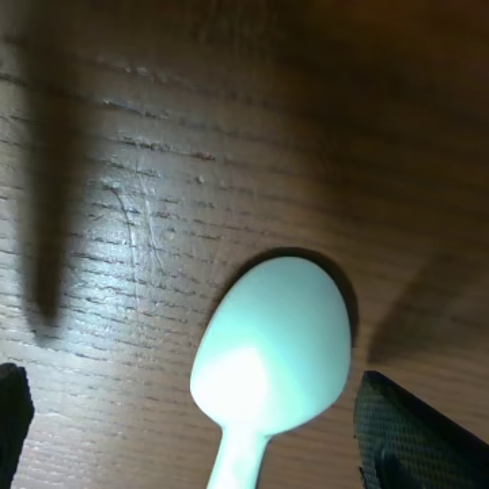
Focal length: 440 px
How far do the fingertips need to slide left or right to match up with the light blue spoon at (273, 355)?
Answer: Right: 18 millimetres.
